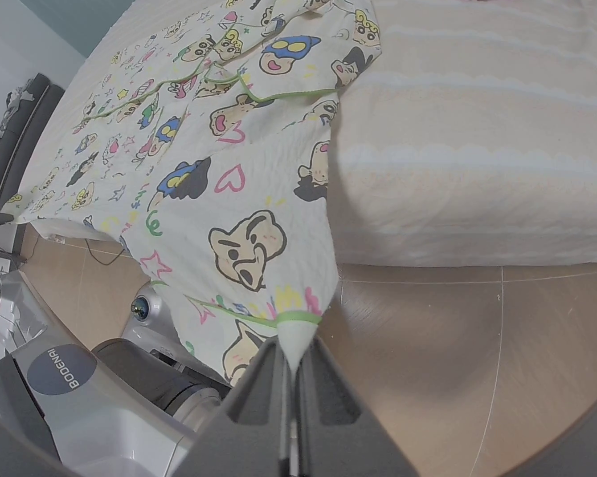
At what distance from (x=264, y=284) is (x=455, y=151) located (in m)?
0.163

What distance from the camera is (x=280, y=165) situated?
0.433 ft

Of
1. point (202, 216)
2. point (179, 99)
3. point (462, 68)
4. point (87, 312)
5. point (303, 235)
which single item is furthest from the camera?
point (87, 312)

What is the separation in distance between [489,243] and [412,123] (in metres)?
0.133

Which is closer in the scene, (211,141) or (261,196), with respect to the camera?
(261,196)

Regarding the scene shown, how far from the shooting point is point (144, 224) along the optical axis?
0.452 feet

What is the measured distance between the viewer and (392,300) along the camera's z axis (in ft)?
1.692

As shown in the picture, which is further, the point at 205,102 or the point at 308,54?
the point at 205,102

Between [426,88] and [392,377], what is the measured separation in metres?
0.555

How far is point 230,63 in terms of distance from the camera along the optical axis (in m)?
0.216

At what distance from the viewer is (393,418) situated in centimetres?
44.8

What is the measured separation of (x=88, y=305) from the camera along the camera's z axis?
816mm

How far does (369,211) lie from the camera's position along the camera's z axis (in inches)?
7.14

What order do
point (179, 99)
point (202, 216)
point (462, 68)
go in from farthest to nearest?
point (179, 99) > point (462, 68) > point (202, 216)

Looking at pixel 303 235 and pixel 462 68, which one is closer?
pixel 303 235

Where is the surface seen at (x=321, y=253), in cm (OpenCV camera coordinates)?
(1.0, 0.7, 10.0)

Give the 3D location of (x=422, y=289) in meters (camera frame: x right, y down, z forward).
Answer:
(0.289, 0.122, 0.503)

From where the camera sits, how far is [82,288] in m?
0.853

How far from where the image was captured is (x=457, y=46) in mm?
155

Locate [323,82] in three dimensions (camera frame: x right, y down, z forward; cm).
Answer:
(2.1, -12.4, 16.0)

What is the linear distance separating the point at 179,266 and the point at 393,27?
301 millimetres

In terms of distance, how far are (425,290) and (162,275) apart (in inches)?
21.25

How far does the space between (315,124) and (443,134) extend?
0.101 metres
